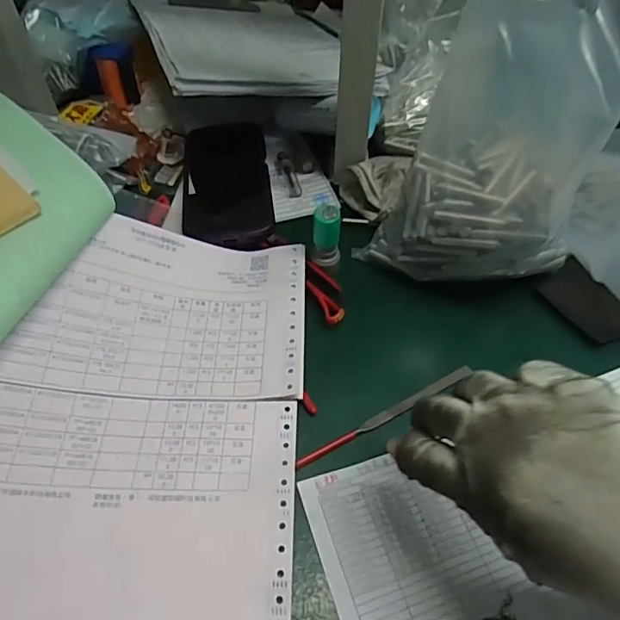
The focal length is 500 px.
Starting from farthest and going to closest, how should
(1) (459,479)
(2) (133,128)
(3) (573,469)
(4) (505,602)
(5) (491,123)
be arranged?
(2) (133,128)
(5) (491,123)
(4) (505,602)
(1) (459,479)
(3) (573,469)

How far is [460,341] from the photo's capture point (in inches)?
16.86

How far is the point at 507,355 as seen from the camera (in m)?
0.40

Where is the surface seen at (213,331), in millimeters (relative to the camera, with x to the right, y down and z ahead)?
(-73, 17, 378)

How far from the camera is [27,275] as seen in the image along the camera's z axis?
33.4 centimetres

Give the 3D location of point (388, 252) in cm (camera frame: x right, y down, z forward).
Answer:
(6.4, -4.7, 40.7)

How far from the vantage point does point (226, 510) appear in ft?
0.98

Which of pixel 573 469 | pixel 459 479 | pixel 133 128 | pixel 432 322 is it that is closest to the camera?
pixel 573 469

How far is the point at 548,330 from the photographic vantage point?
390 millimetres

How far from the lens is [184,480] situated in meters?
0.31

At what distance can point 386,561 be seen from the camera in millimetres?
285

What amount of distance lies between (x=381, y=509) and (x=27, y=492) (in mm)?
212

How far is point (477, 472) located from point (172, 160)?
1.458 ft

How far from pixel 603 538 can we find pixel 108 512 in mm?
258

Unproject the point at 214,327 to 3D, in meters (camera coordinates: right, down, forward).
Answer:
(-0.072, 0.013, 0.381)

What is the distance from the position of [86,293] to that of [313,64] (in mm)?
331

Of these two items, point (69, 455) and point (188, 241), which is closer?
point (69, 455)

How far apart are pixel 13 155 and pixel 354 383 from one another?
32.8cm

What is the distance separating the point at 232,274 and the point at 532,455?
27.8 cm

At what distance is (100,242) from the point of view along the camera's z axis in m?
0.38

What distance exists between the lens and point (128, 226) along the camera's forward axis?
15.40 inches

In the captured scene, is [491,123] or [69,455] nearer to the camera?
[69,455]

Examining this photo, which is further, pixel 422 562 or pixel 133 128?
pixel 133 128
